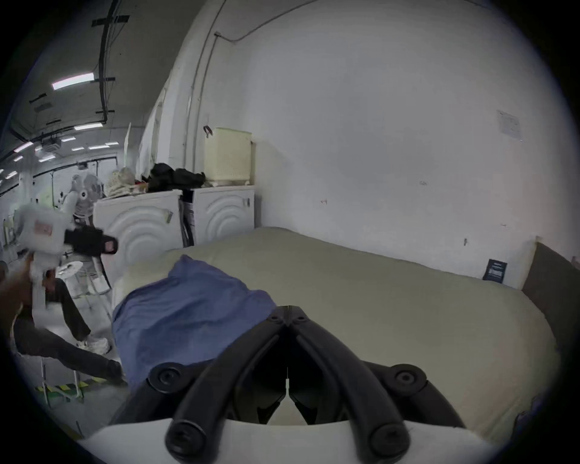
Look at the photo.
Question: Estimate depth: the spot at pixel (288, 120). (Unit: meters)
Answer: The distance between the lens and the spot at pixel (288, 120) is 1.2 m.

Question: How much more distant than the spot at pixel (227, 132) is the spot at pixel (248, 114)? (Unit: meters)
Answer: The additional distance from the camera to the spot at pixel (248, 114), beyond the spot at pixel (227, 132), is 0.3 m.

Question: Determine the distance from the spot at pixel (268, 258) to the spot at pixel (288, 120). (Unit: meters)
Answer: The actual distance between the spot at pixel (268, 258) and the spot at pixel (288, 120) is close to 1.1 m.

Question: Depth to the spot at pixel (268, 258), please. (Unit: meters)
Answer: The camera's distance to the spot at pixel (268, 258) comes out to 0.8 m.

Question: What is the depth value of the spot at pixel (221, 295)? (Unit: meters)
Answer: Along the camera's viewing axis, the spot at pixel (221, 295) is 0.5 m out.

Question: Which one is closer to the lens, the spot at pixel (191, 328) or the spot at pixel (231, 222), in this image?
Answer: Of the two, the spot at pixel (191, 328) and the spot at pixel (231, 222), the one nearest the camera is the spot at pixel (191, 328).

